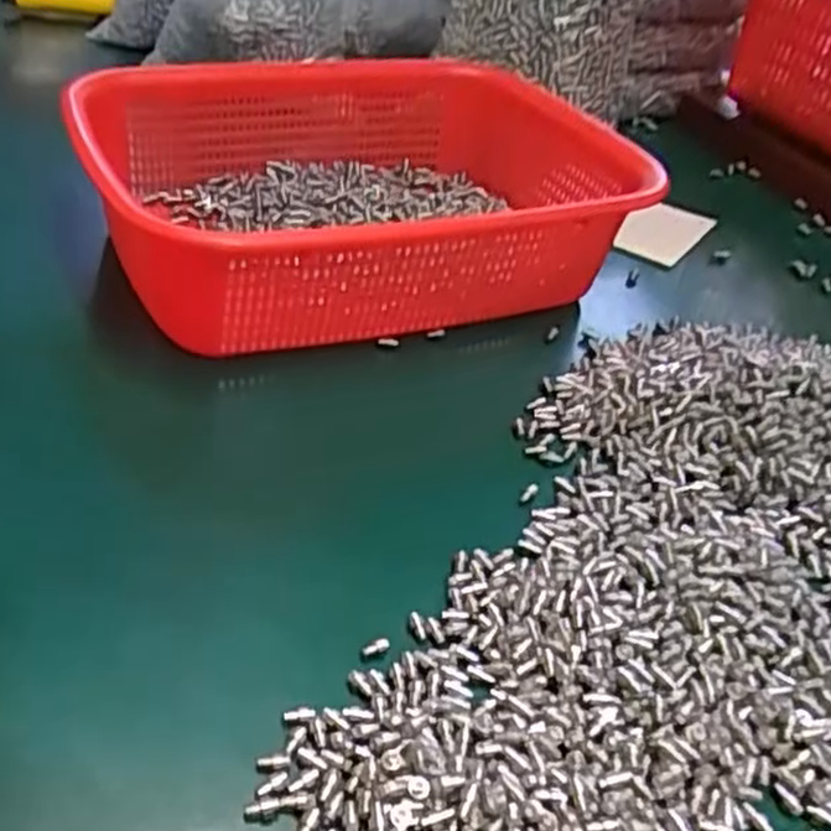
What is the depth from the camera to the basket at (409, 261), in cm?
47.3
